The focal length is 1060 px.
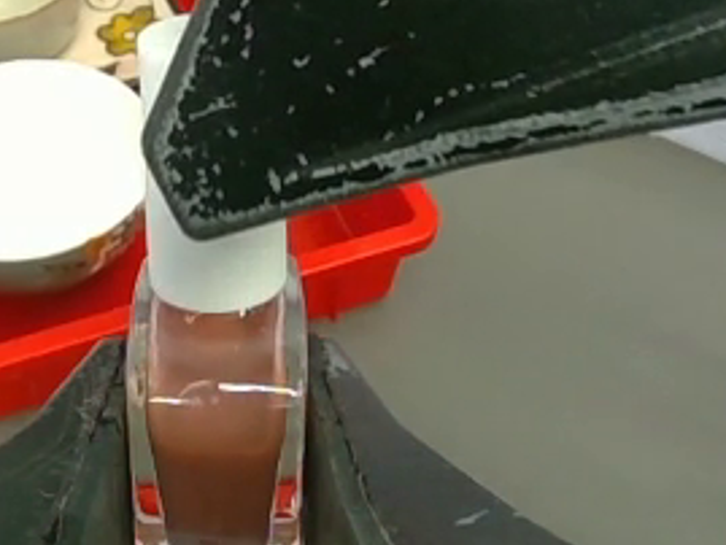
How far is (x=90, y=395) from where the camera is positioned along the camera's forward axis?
11.9 centimetres

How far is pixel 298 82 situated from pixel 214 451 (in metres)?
0.049

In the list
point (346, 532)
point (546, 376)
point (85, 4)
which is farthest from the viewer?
point (85, 4)

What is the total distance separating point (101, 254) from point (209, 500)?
18.07 inches

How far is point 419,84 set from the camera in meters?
0.092

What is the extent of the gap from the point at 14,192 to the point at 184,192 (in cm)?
50.6

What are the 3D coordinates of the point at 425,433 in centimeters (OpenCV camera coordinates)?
(3.2, 8.7, 59.2)

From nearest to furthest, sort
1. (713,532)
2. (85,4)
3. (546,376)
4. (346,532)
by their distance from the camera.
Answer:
(346,532), (713,532), (546,376), (85,4)

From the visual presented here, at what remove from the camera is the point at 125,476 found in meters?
0.118

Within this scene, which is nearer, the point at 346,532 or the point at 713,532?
the point at 346,532

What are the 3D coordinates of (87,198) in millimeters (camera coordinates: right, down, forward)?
(-153, -41, 572)

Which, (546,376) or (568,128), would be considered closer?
(568,128)

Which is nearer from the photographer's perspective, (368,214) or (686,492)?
(686,492)

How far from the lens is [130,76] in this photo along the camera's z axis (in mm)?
688

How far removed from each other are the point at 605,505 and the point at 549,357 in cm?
9.3

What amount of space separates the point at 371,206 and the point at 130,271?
0.148 m

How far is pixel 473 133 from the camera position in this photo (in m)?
0.093

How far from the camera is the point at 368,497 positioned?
0.092 meters

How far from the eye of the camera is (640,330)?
65.2cm

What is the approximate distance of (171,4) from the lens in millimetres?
724

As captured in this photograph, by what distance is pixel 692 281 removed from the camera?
2.226 feet

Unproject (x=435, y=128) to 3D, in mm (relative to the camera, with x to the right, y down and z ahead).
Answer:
(6, -13, 93)

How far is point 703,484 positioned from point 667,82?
1.794ft
